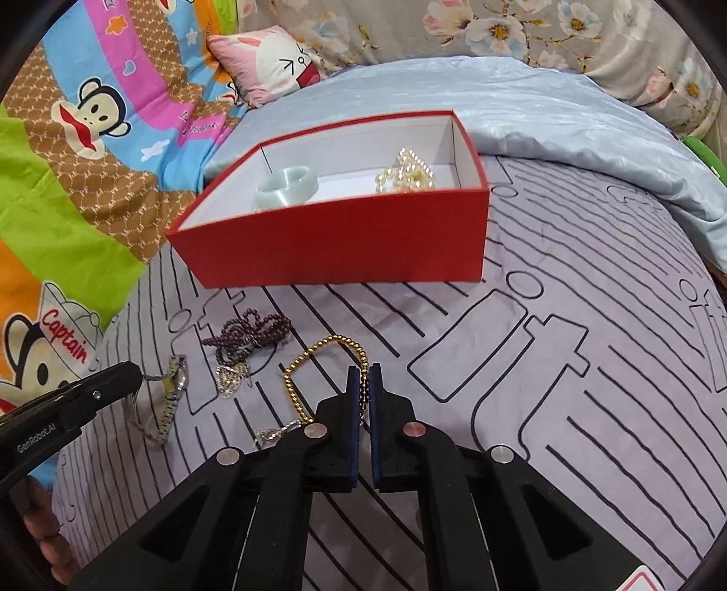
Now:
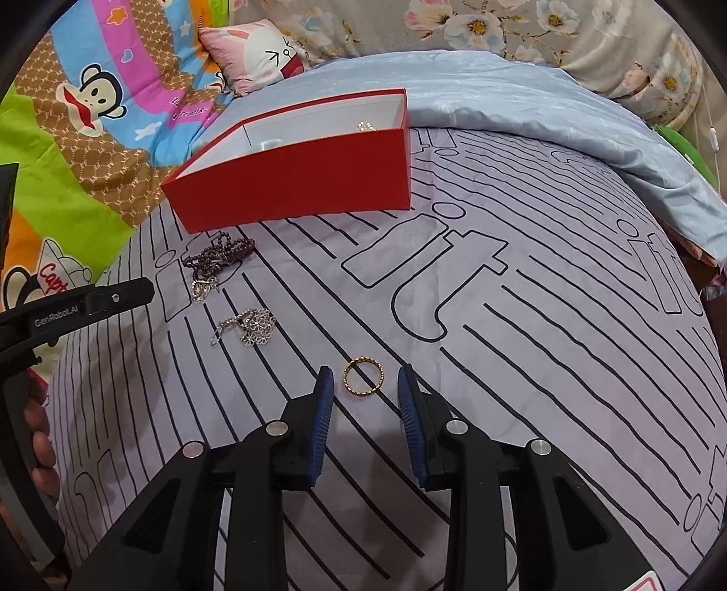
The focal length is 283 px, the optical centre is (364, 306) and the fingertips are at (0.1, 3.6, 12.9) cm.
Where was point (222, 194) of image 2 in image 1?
[244, 253]
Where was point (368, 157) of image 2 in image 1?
[440, 222]
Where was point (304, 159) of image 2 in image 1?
[354, 220]
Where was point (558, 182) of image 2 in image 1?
[623, 234]
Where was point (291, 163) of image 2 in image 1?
[336, 224]
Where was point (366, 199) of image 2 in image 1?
[429, 267]
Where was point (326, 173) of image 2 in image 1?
[383, 238]
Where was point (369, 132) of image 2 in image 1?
[446, 192]
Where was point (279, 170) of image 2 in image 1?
[320, 231]
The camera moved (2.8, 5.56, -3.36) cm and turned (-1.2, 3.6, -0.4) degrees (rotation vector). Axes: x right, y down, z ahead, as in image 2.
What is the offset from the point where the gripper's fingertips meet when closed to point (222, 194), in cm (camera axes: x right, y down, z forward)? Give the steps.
Match in image 1: (244, 253)
Lens distortion: too large to triangulate
Depth ≈ 20.7 cm
Right of the camera ≈ -12.3 cm
Down from the camera ≈ -9.6 cm
From the fingertips = (right, down, depth) - fingertips = (-12.3, -9.6, 20.7) - (0.1, 3.6, 12.9) = (-12.4, -13.2, 7.8) cm
Between the fingers? no
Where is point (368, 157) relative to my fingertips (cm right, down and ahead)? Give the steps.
Match in image 1: (440, 222)
Lens distortion: too large to triangulate
Depth ≈ 17.3 cm
Right of the camera ≈ 0.2 cm
Down from the camera ≈ -10.1 cm
From the fingertips = (right, down, depth) - fingertips = (0.2, -10.1, 17.3) - (0.1, 3.6, 12.9) = (0.1, -13.7, 4.4) cm
Between the fingers? no
